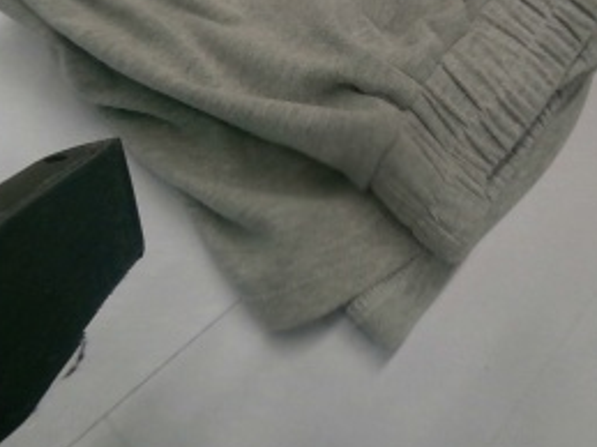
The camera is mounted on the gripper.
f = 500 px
Q1. Need to know if the spot at pixel [194, 74] is further from the camera than the spot at pixel [51, 201]. Write 1 for yes and 0 for no.
A1. 1

Q2. Work out how far the garment at [316, 88] is from the spot at pixel [5, 5]. A rough figure will do. Reply in plain English.
A2. My estimate is 0.11m.

Q3. Depth estimate for the garment at [316, 88], please. A rough figure will do. Reply in plain English.
A3. Roughly 0.16m from the viewpoint.

Q4. For this image, determine the depth of the spot at pixel [33, 72]. A rough figure will do. Reply in plain English.
A4. Estimated at 0.19m.

Q5. Guess how far the spot at pixel [257, 153] is from the lens. A rough figure will do. Reply in plain English.
A5. About 0.18m.

Q6. Checking: how far is the spot at pixel [351, 176] from the spot at pixel [439, 427]? A rough figure will do. Reply in plain English.
A6. Estimated: 0.09m.

